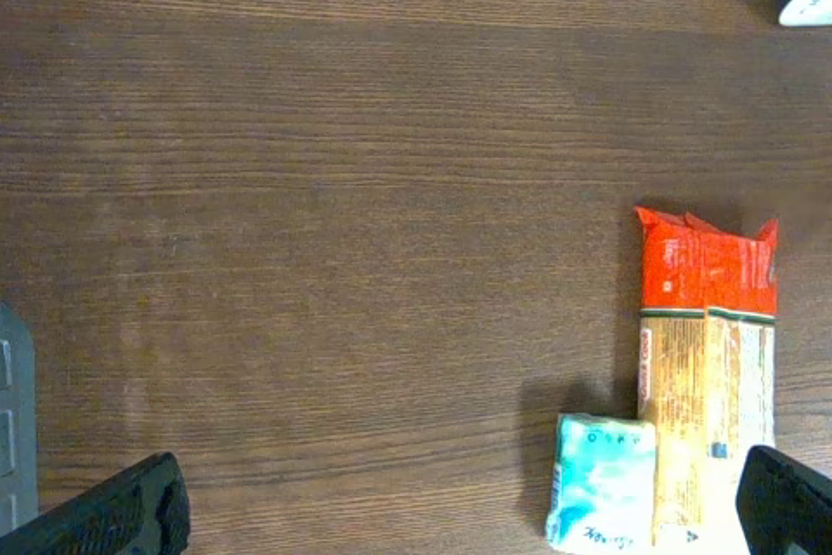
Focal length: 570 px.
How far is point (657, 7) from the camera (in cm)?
38.7
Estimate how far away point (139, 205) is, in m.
0.313
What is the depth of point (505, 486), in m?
0.332
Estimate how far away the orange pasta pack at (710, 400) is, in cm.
32.8
